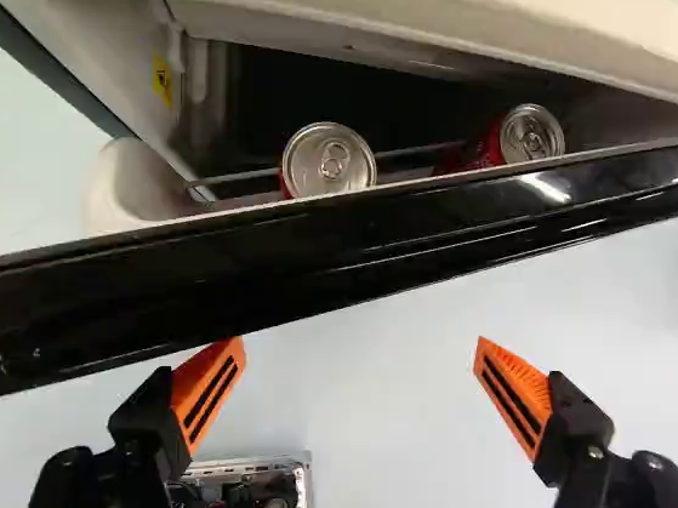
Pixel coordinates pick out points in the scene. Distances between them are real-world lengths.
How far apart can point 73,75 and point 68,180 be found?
834mm

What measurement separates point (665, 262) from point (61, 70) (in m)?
1.900

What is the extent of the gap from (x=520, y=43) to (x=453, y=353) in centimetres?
97.5

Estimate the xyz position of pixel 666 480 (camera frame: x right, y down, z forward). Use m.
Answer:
(0.107, 0.074, 0.076)

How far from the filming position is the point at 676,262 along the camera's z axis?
118.1 centimetres

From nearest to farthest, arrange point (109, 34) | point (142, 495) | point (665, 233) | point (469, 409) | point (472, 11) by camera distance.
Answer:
1. point (142, 495)
2. point (472, 11)
3. point (109, 34)
4. point (469, 409)
5. point (665, 233)

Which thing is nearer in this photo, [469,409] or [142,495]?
[142,495]

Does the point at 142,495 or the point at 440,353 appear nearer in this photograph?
the point at 142,495

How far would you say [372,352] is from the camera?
895 millimetres

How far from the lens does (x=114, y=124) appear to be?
22.4cm

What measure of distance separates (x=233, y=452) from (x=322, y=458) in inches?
10.14

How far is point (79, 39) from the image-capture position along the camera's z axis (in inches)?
6.09

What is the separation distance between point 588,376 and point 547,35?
141.5cm

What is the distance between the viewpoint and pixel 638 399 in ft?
3.530

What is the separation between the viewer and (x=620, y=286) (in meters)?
1.104

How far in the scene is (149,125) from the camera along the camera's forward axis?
245 millimetres

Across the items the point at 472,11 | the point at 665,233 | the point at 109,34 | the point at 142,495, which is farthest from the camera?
the point at 665,233

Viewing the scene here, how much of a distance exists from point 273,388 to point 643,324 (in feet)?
5.037

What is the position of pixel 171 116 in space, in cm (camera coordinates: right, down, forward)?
(-14.4, -11.7, 27.3)

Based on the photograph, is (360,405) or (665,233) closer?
(360,405)

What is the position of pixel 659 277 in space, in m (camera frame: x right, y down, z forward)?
(1.419, 0.097, 1.152)

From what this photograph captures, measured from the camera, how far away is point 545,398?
0.374 feet

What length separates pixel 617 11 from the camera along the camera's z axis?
12.2 cm
